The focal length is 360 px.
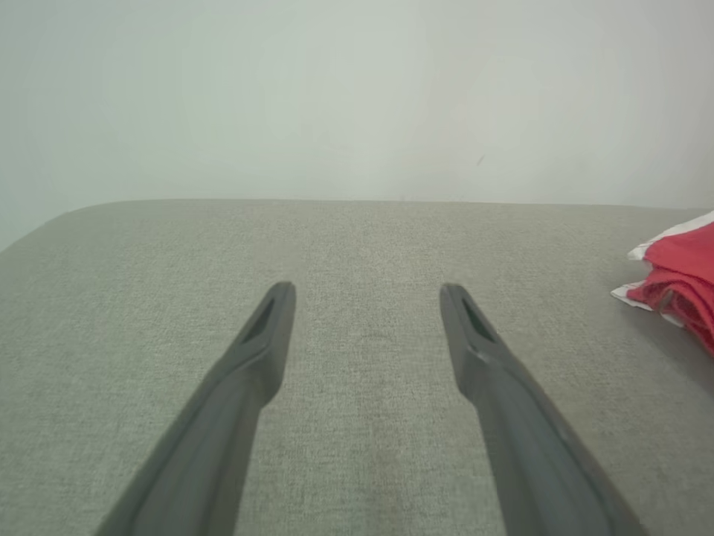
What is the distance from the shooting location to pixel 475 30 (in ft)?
1.68

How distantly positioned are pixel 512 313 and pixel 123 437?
250 mm

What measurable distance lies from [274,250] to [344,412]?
173mm

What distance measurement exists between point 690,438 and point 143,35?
697mm

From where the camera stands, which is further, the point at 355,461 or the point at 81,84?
the point at 81,84

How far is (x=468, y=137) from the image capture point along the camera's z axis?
590 millimetres

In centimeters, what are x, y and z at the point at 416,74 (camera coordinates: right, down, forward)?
(8.8, -28.5, 53.6)

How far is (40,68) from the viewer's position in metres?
0.49

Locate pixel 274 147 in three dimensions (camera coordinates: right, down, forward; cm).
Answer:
(-13.2, -19.1, 57.7)

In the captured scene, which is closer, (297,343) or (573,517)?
(573,517)

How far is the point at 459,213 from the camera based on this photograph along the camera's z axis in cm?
40.9

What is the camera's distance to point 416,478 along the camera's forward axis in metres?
0.17

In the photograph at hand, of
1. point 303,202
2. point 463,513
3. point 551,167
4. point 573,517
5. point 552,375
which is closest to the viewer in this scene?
point 573,517

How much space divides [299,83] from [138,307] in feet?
1.36

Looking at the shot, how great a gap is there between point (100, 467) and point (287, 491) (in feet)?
0.30

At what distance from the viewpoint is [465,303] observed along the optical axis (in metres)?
0.10

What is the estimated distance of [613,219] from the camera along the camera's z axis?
41.2 cm

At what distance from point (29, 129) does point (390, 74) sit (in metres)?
0.56

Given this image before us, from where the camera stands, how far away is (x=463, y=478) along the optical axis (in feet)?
0.55

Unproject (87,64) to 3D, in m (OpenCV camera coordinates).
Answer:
(-0.381, -0.289, 0.497)

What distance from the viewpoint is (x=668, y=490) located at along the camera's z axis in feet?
0.54

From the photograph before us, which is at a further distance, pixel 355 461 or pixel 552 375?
pixel 552 375

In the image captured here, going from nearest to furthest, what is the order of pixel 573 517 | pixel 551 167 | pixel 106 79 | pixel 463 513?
pixel 573 517
pixel 463 513
pixel 106 79
pixel 551 167
